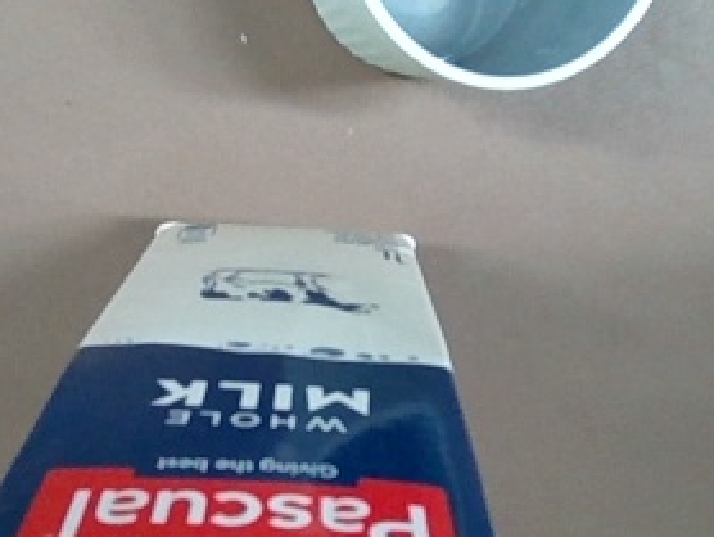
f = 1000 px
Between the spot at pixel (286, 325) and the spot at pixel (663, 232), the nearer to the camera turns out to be the spot at pixel (286, 325).
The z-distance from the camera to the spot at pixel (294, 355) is 0.193 metres.
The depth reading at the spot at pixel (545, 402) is 0.367 metres.
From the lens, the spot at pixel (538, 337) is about 0.362 metres away.
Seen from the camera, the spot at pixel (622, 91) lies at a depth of 0.351 metres.
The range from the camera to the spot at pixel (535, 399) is 0.366 metres.
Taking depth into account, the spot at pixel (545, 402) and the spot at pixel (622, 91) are 0.113 metres apart.
